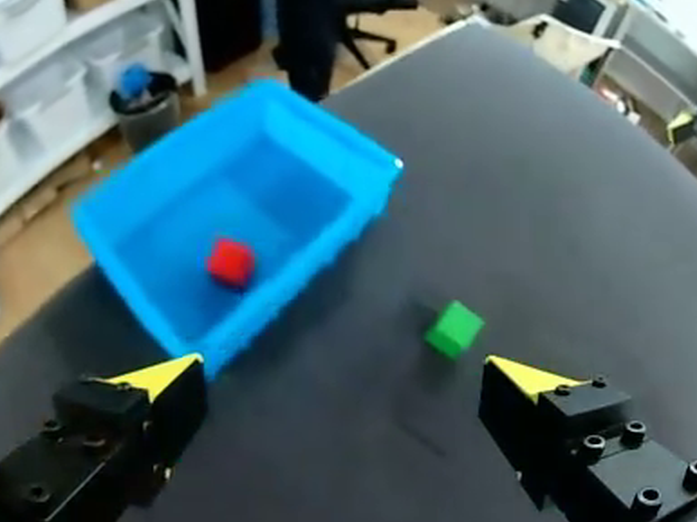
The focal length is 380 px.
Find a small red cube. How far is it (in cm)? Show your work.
Location: (232, 259)
Opposite edges: (224, 283), (238, 242)
Span in pixels = sqrt((238 - 224)^2 + (283 - 242)^2) = 43 px
Real span ≈ 3.4 cm
Depth = focal length * real span / span in pixels = 380 * 3.4 / 43 = 30.0 cm
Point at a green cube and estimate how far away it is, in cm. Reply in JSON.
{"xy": [457, 326], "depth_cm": 28.2}
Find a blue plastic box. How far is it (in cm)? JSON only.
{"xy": [268, 172], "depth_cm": 37.7}
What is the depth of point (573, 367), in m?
0.296
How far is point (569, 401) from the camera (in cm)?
6.7
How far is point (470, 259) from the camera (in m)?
0.354
